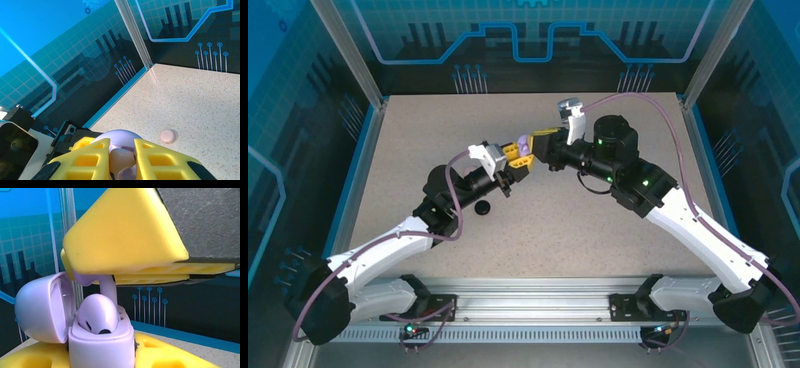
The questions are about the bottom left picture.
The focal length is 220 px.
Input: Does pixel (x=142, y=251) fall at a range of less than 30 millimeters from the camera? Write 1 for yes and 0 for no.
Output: 0
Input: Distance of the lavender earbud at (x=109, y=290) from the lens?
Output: About 84 millimeters.
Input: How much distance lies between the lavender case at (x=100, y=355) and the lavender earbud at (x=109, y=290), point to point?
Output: About 28 millimeters.
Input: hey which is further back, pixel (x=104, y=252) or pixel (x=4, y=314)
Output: Pixel (x=4, y=314).
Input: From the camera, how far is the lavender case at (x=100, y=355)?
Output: About 60 millimeters.
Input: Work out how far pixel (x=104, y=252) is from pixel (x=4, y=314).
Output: About 677 millimeters.
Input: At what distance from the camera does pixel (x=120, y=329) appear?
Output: About 66 millimeters.
